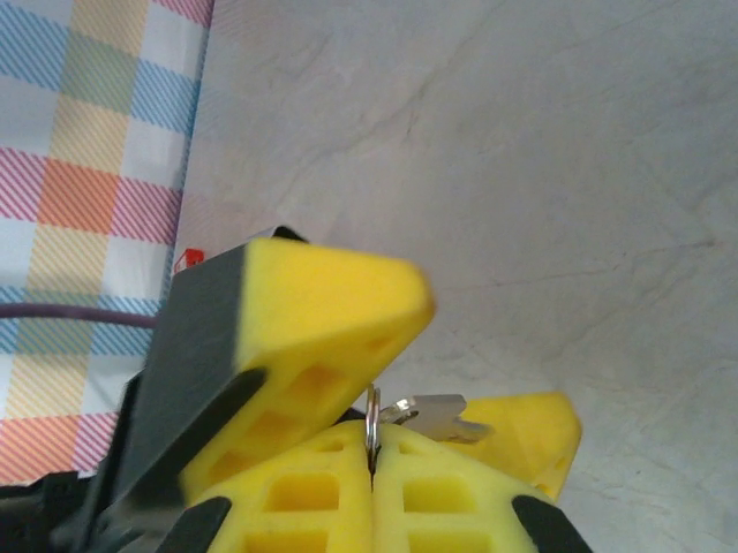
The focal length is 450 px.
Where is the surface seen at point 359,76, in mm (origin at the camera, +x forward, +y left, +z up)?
(369, 4, 165)

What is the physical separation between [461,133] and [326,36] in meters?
0.210

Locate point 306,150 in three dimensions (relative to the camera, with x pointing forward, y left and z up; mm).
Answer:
(415, 53, 117)

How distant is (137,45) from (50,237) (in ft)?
0.998

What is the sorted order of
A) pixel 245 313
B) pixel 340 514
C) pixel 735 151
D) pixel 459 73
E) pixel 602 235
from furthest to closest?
pixel 459 73, pixel 602 235, pixel 735 151, pixel 245 313, pixel 340 514

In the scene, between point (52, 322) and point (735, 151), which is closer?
point (735, 151)

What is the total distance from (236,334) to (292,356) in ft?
0.036

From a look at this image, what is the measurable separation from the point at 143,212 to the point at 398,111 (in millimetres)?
499

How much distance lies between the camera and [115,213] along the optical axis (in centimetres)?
65.4

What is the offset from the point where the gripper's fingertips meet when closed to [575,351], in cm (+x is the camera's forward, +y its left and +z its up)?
(12.0, -9.9, 0.0)

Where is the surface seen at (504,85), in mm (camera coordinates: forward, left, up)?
(262, -82, 112)

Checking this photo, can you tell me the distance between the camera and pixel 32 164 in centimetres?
58.6

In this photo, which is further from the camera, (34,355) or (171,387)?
(34,355)

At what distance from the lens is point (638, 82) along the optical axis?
0.207m

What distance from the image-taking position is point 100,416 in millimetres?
663

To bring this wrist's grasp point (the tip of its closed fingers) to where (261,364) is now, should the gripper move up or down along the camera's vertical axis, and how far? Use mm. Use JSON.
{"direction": "up", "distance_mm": 21}

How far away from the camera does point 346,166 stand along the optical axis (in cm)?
36.6

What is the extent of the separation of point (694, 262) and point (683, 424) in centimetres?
6.5

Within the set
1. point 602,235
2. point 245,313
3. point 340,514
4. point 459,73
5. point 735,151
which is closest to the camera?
point 340,514

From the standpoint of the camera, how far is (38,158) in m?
0.589

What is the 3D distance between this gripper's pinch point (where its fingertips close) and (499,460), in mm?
71

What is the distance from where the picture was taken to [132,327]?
681 millimetres

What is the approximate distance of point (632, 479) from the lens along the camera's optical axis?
0.189 meters

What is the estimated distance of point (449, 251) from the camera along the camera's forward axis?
0.277m

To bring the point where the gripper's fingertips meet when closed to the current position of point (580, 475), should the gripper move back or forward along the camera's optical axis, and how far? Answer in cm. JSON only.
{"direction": "forward", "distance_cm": 11.2}

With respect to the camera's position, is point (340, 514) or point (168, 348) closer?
point (340, 514)

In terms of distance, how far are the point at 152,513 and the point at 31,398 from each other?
2.229 ft
